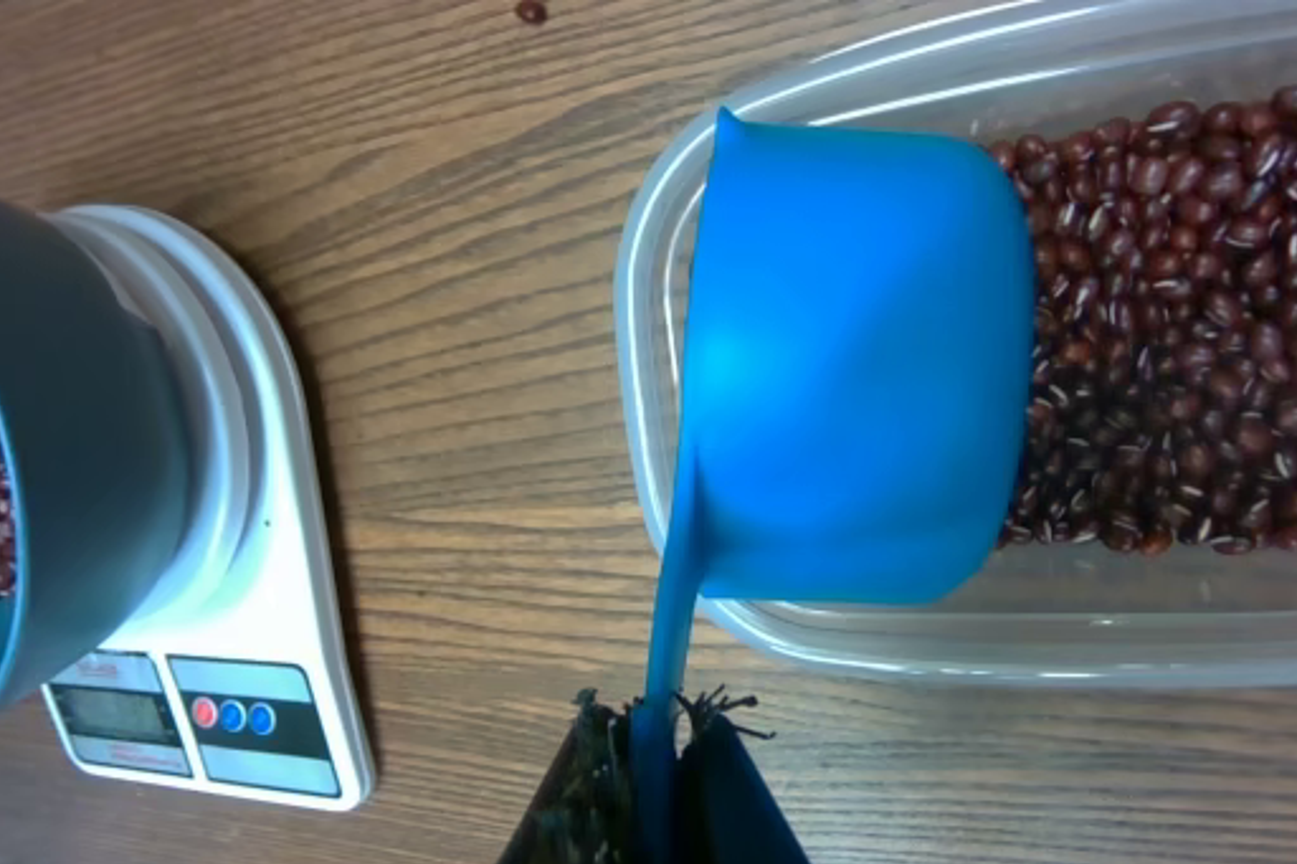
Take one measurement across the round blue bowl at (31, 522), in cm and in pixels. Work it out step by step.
Real span ≈ 12.9 cm
Edge pixels: (31, 214), (31, 690)
Span in pixels = 690 − 214 = 476 px
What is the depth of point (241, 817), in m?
0.338
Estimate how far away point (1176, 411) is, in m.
0.173
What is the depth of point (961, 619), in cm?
17.0
